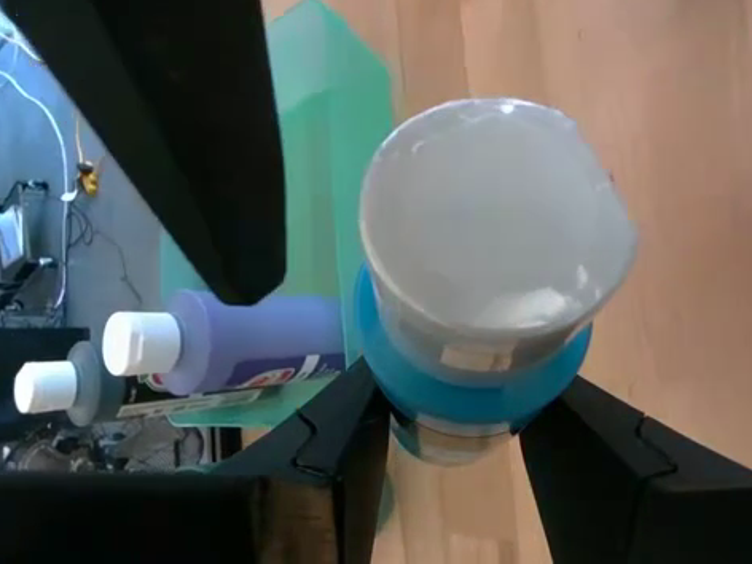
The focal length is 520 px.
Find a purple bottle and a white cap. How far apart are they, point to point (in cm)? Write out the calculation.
Purple bottle: pixel (215, 346), depth ≈ 22.9 cm
White cap: pixel (141, 343), depth ≈ 21.5 cm
Gap in the image plane ≈ 2.7 cm
Depth gap = 22.9 − 21.5 = 1.4 cm
Straight-line distance = √(gap in the image plane² + depth gap²) = √(2.7² + 1.4²) = 3.0 cm
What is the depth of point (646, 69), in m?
0.252
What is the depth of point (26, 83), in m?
3.126
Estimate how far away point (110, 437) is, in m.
1.591
